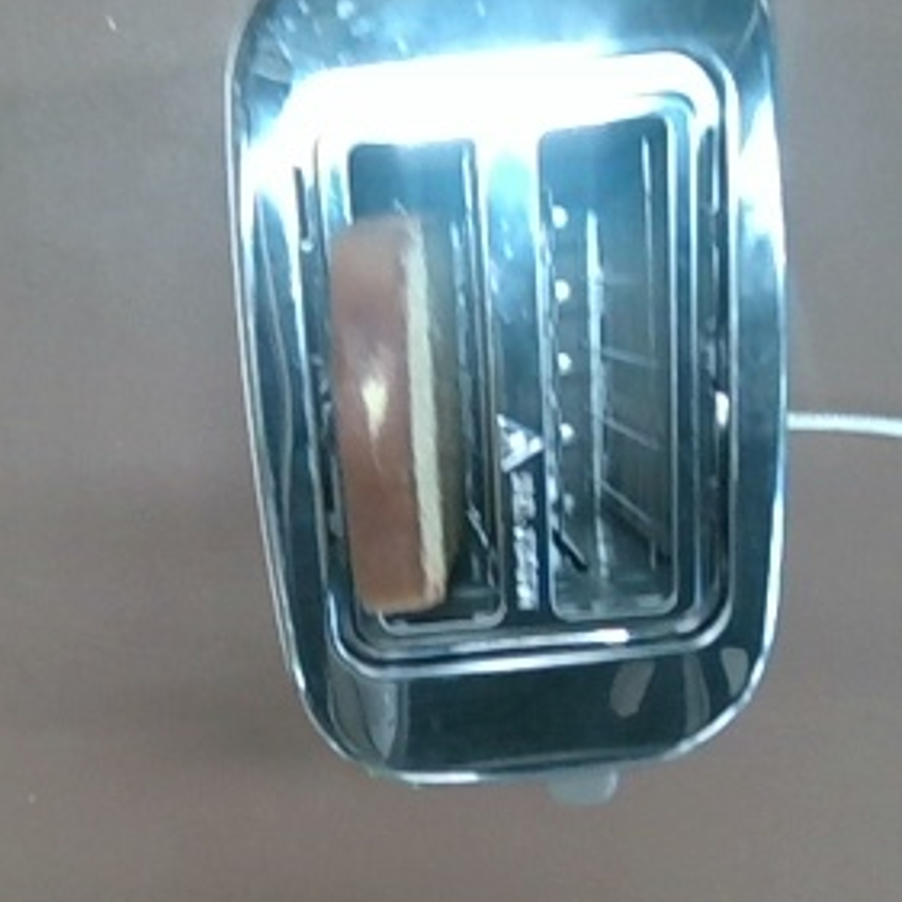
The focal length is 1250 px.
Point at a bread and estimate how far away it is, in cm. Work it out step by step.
Position in the image: (393, 264)
Edges: (386, 216), (408, 610)
Size in the image = sqrt((408 - 386)^2 + (610 - 216)^2) = 395 px
Real size: about 10.2 cm
Distance = focal length * real size / size in the image = 1250 * 10.2 / 395 = 32.3 cm
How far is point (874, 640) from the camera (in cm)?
56.3
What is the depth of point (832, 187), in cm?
51.0
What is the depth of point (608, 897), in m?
0.601
